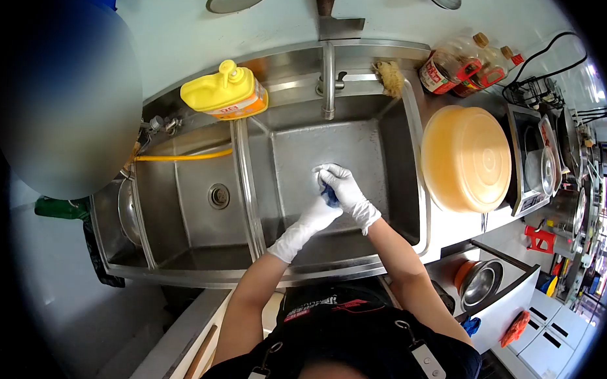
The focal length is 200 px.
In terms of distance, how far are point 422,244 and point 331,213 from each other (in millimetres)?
322

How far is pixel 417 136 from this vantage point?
0.48 meters

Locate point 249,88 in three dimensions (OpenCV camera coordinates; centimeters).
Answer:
(-10.7, -19.8, 34.9)

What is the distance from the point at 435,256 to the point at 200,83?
760 mm

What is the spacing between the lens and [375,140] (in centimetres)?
75.7

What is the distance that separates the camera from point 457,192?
1.285ft

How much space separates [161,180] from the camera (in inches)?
28.84

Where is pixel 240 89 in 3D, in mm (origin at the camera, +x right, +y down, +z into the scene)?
(-124, -194, 339)

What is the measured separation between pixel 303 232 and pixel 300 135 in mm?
497

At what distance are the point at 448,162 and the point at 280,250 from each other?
0.43 meters

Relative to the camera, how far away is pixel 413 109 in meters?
0.48

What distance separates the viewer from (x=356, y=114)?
0.71 meters

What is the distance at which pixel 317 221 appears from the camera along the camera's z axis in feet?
1.35

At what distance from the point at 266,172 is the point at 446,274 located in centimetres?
146.3

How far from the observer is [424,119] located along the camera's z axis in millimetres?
515

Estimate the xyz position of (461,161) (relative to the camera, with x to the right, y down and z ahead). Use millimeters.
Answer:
(377, -75, 368)

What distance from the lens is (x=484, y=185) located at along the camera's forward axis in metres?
0.38

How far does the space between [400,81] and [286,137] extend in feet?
1.57
